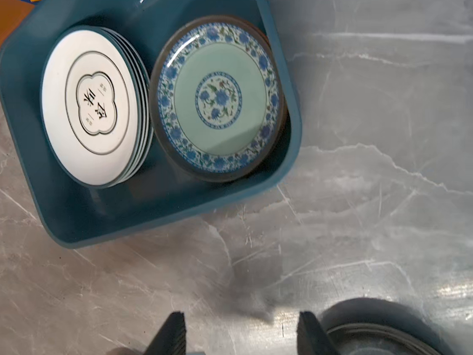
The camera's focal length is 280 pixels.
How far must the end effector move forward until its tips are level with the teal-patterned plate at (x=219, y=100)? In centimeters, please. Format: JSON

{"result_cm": 22.8}

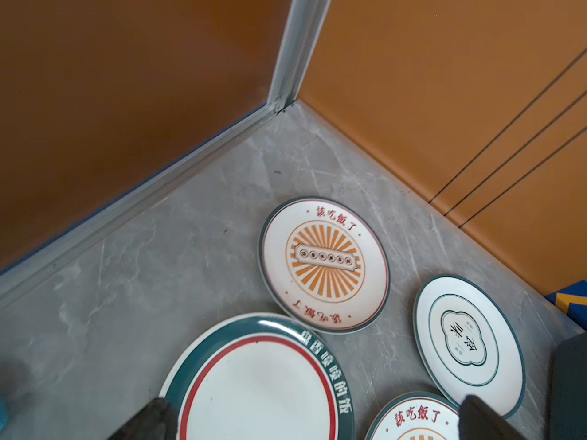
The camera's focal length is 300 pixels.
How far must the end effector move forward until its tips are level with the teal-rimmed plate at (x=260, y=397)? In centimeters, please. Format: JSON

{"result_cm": 13.8}

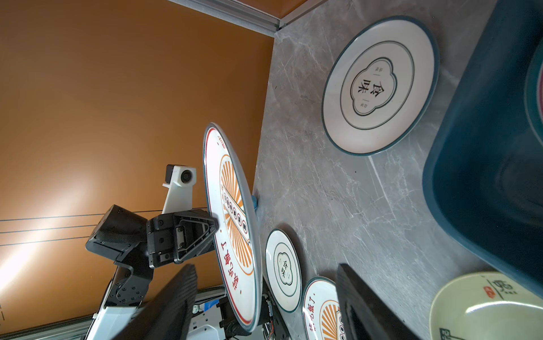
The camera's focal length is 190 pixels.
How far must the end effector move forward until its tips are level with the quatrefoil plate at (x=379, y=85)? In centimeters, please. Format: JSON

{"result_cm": 23.6}

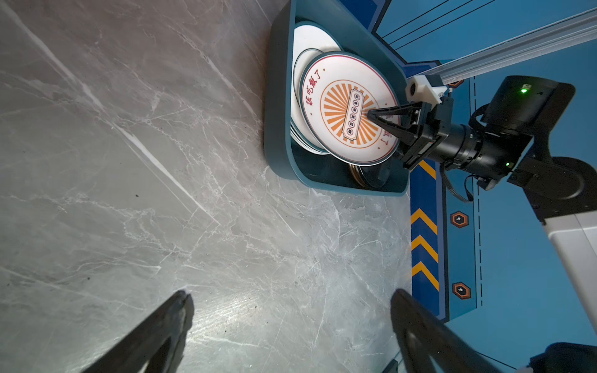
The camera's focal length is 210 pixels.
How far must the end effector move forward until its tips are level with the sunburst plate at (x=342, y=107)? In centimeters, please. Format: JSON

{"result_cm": 31.2}

